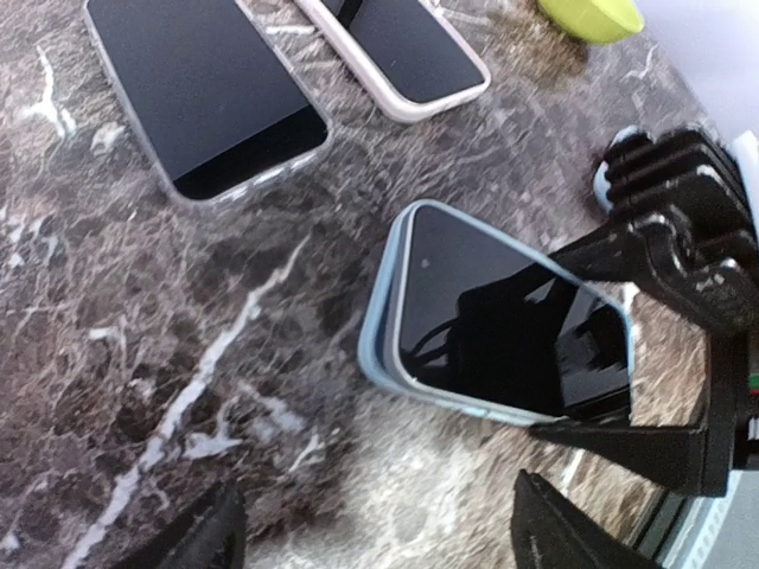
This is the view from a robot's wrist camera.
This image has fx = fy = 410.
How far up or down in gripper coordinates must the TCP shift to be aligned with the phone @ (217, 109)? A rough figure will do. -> Up by 9 cm.
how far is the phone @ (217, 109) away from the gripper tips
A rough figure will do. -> 15 cm.
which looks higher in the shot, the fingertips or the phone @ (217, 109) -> The phone @ (217, 109).
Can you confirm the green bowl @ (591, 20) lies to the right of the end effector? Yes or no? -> Yes.
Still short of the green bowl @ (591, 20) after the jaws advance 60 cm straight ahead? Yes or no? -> No.
